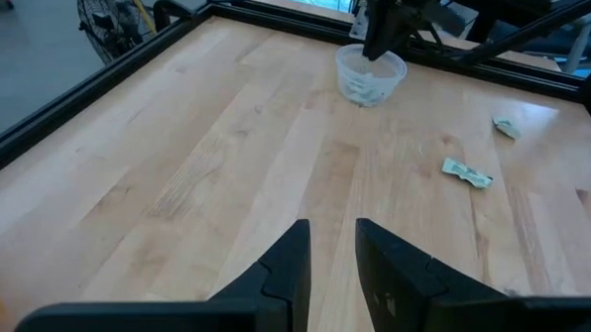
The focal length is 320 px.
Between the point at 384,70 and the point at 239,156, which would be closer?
the point at 239,156

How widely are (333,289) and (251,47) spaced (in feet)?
1.464

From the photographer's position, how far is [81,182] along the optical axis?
0.324 metres

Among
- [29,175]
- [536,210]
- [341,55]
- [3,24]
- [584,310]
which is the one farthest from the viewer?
[3,24]

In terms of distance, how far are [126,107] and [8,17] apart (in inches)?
112.46

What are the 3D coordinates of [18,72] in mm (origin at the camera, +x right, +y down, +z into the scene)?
(-1633, -549, 1914)

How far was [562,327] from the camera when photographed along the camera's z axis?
0.034 m

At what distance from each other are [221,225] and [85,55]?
7.713ft

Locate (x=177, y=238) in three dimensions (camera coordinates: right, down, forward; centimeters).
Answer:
(-10.7, 6.6, 29.1)

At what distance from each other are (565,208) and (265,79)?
0.426 m

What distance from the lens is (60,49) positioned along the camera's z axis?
2.131m

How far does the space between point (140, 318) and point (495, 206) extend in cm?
40.5

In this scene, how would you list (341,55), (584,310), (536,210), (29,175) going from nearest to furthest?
(584,310), (29,175), (536,210), (341,55)

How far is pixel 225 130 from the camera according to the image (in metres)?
0.404

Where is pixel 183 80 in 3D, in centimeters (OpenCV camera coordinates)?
(-16.3, -12.4, 47.3)

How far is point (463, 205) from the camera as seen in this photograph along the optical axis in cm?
35.3

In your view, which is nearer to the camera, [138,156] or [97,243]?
[97,243]

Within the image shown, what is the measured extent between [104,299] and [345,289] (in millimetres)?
193

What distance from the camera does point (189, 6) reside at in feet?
2.019

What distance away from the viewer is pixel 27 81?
185.9cm

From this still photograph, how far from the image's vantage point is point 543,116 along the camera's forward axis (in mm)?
502

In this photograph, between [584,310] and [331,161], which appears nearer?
[584,310]

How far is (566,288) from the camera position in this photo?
11.45 inches
